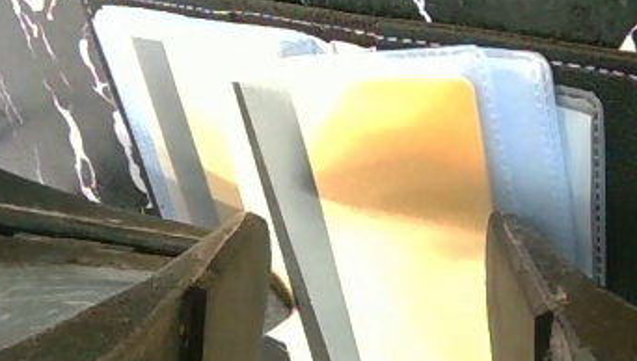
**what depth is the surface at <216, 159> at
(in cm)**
approximately 20.1 cm

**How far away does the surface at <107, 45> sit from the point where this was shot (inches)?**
approximately 8.2 in

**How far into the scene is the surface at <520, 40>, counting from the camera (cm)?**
approximately 12.9 cm

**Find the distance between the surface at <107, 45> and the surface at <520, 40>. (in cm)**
approximately 11.8 cm

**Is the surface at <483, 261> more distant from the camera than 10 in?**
nope

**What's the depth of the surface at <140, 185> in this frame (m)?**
approximately 0.264 m

